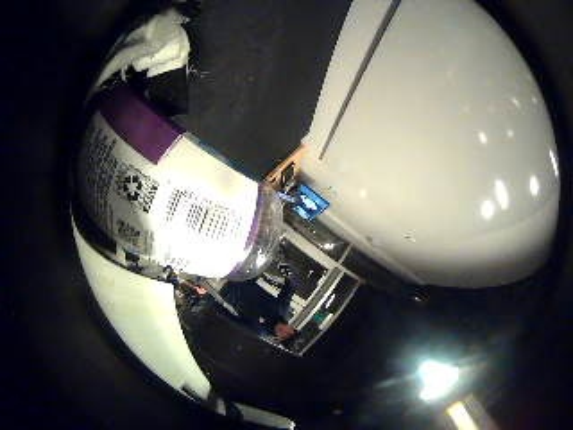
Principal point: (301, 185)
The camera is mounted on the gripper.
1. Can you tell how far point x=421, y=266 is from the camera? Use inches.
53.5 inches
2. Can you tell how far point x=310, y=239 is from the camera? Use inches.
89.6 inches
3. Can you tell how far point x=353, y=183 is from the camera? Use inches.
42.7 inches
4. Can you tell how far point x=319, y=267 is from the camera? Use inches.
83.7 inches
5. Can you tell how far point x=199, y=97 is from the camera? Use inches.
8.4 inches
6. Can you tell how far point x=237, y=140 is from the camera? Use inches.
16.1 inches
